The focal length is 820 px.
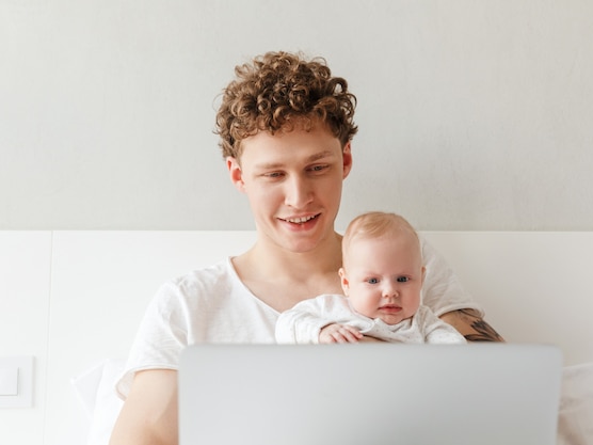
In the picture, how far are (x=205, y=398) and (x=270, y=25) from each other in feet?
4.58

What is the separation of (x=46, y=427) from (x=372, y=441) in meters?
1.27

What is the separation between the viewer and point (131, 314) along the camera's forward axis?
200 centimetres

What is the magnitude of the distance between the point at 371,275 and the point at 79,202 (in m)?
0.89

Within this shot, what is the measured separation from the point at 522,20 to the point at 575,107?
10.6 inches

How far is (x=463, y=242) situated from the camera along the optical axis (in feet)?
6.80

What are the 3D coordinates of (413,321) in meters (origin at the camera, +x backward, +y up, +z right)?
(-1.57, -0.19, 0.22)

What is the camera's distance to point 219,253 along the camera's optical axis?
2044 mm

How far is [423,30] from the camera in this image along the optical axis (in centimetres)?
216

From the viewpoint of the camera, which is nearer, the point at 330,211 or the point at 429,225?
the point at 330,211

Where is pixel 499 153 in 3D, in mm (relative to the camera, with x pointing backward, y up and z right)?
(-2159, 182, 534)

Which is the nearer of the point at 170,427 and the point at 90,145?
the point at 170,427

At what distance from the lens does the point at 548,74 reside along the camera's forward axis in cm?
218

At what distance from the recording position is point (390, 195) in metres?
2.13

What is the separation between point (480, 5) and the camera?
2.17 metres

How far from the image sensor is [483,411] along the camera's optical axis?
93 centimetres

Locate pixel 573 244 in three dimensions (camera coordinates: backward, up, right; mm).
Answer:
(-2092, -57, 706)

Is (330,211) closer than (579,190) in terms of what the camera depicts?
Yes

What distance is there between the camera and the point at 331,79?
181 cm

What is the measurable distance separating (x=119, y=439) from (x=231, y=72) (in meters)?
0.98

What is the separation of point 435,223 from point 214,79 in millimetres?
680
